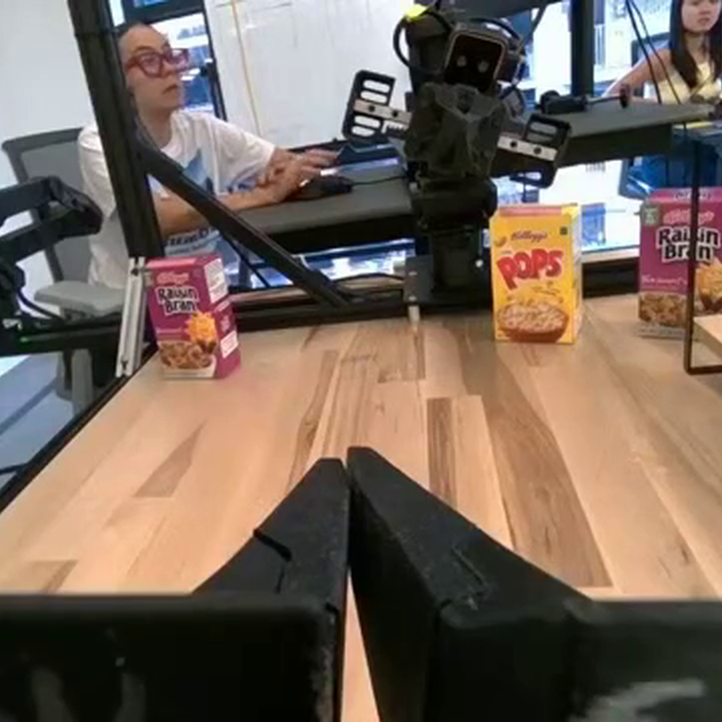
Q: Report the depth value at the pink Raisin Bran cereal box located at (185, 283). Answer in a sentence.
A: The pink Raisin Bran cereal box located at (185, 283) appears at a camera distance of 25.2 in.
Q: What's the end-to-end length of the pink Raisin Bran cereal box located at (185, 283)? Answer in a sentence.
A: Along its longest axis, the pink Raisin Bran cereal box located at (185, 283) measures 4.9 in.
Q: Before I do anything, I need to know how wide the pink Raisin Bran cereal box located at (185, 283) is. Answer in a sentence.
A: From the image, the width of the pink Raisin Bran cereal box located at (185, 283) is estimated at 3.2 in.
